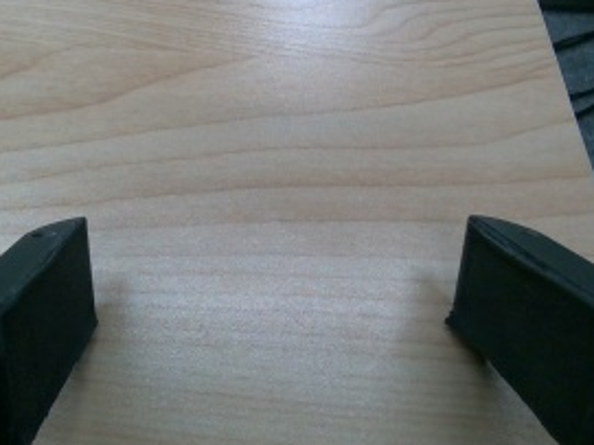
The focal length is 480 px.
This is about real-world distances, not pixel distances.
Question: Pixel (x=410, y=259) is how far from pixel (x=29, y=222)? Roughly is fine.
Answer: about 9 cm

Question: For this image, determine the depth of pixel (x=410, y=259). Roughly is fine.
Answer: about 11 cm

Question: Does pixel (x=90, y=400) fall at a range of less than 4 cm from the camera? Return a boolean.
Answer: false

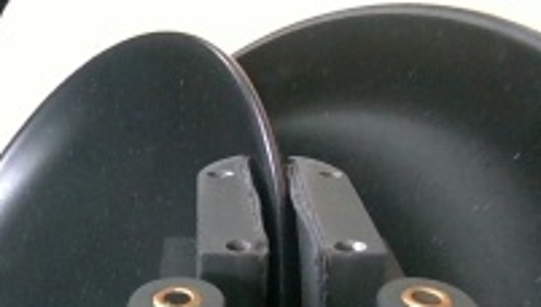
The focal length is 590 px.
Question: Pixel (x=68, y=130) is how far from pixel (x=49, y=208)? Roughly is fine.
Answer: about 3 cm

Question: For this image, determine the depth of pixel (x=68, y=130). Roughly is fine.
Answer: about 21 cm

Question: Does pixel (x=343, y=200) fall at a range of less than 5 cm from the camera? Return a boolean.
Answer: false

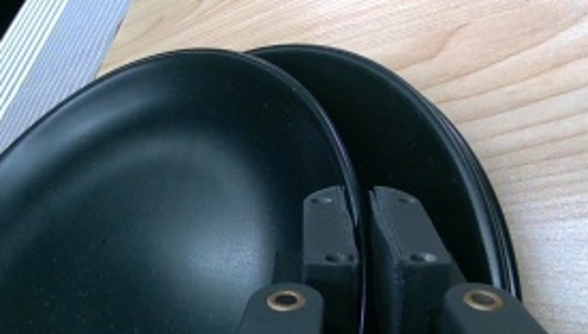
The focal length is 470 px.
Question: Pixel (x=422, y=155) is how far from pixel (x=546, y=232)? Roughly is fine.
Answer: about 5 cm

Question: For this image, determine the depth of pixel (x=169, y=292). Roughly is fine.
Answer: about 17 cm

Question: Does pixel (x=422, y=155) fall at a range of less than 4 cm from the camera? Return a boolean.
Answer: false

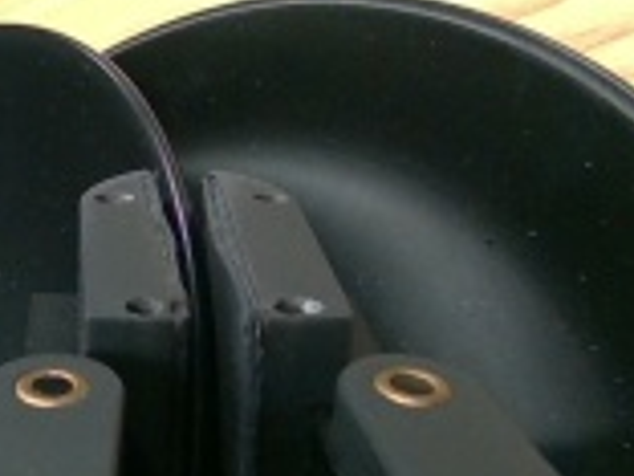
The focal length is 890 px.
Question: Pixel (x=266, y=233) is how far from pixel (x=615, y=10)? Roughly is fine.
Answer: about 11 cm

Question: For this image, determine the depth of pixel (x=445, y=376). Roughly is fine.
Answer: about 8 cm

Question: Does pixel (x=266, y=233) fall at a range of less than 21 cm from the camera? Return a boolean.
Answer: true

